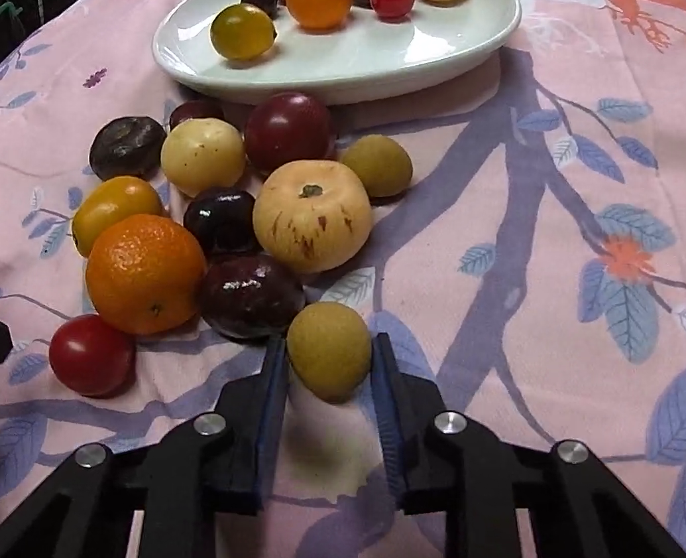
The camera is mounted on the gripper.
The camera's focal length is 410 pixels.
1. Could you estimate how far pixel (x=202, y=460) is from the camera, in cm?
7.1 cm.
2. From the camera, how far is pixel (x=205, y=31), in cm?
25.9 cm.
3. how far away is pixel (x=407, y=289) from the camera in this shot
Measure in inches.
5.8 in.
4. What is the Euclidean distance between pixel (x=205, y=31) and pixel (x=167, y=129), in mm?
115 mm.
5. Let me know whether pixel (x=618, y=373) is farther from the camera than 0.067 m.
Yes.
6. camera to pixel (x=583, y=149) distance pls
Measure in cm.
17.4 cm.
